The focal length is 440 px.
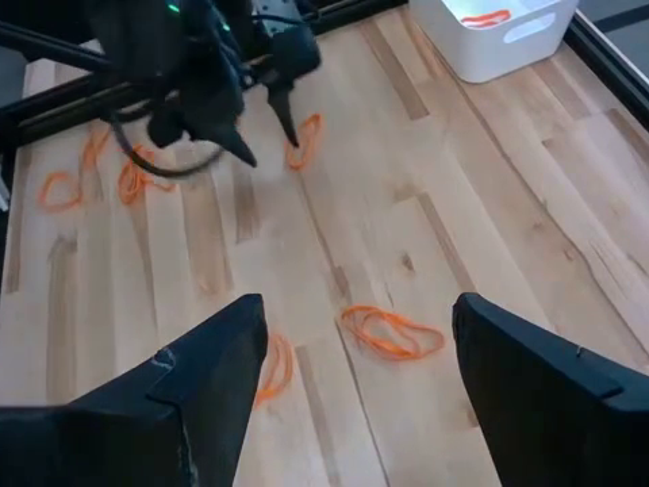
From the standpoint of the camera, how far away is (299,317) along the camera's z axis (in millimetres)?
422

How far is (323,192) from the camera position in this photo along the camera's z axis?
0.483 meters

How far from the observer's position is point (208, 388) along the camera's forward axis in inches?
2.61

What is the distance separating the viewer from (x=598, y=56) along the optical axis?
47.9cm

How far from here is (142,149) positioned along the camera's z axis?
1.870 ft

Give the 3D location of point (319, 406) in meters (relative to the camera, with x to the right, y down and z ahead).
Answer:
(-0.004, 0.141, 0.381)

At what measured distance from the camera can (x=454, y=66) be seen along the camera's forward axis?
1.698ft

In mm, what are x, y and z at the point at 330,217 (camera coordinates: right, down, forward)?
(7, -28, 467)

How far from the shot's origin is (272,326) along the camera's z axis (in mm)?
423

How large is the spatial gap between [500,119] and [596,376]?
47.1 centimetres

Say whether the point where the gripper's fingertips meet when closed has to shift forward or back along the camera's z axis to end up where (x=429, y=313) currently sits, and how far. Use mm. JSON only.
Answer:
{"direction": "forward", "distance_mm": 290}

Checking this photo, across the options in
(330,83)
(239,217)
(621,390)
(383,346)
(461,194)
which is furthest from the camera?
(330,83)

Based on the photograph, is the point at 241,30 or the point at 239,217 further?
the point at 241,30

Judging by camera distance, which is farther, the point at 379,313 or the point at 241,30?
the point at 241,30

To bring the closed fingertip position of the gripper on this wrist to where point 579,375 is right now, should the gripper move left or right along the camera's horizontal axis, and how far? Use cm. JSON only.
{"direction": "right", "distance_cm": 2.8}

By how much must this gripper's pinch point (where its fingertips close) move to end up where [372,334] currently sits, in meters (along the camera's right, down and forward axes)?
(0.033, 0.065, 0.291)

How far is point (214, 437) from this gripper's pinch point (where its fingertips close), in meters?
0.050

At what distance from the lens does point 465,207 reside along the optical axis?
1.449 ft

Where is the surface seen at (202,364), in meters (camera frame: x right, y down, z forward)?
(-0.019, 0.019, 0.068)

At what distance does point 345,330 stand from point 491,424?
32.3cm

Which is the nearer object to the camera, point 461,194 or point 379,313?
point 379,313

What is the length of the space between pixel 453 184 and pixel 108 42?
1.092ft

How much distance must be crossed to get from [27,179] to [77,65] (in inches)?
6.65

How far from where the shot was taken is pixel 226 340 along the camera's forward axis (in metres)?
0.077

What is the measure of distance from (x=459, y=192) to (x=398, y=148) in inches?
3.48

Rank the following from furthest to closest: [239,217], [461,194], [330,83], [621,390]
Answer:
[330,83], [239,217], [461,194], [621,390]

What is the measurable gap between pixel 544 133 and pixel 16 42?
0.605m
